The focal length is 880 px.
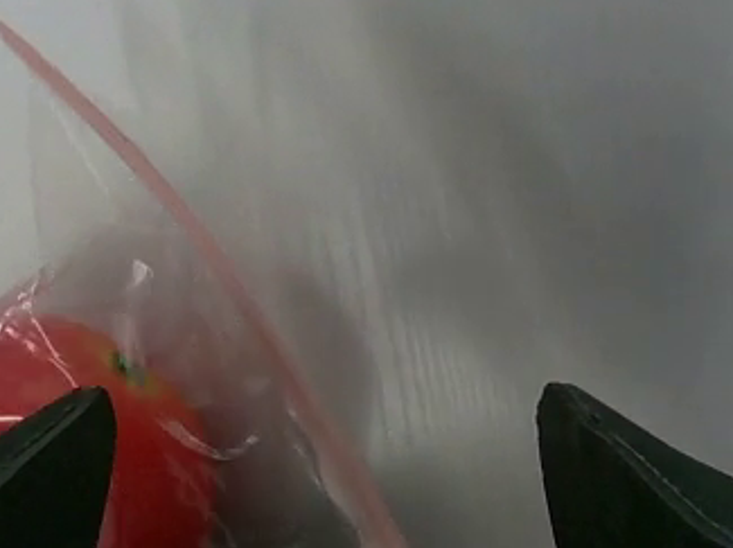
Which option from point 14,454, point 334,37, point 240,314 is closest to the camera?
point 14,454

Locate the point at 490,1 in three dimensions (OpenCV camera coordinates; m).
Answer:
(0.021, -0.048, 0.156)

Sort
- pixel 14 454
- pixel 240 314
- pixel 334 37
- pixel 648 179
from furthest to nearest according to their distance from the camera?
pixel 240 314, pixel 334 37, pixel 648 179, pixel 14 454

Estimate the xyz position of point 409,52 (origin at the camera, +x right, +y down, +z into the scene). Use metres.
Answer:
(0.008, -0.041, 0.165)

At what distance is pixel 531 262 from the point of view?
161 millimetres

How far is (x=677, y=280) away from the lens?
14.9 centimetres

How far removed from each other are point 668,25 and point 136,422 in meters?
0.117

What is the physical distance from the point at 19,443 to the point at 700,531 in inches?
3.23

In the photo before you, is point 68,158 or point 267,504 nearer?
point 267,504

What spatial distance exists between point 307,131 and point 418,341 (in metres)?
0.048

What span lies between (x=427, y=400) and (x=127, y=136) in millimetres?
92

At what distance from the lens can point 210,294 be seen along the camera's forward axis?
198 millimetres

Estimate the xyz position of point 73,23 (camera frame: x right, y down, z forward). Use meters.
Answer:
(-0.069, -0.059, 0.204)

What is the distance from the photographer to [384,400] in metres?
0.180

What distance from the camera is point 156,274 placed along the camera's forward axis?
20.5 cm

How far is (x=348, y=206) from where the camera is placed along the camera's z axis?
17.7 centimetres

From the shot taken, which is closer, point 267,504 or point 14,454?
point 14,454

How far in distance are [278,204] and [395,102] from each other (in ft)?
0.112

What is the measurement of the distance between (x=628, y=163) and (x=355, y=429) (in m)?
0.077

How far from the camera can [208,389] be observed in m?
0.200

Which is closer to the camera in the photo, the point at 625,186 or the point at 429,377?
the point at 625,186

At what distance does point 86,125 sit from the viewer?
0.207 metres

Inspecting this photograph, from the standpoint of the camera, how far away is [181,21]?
0.189m
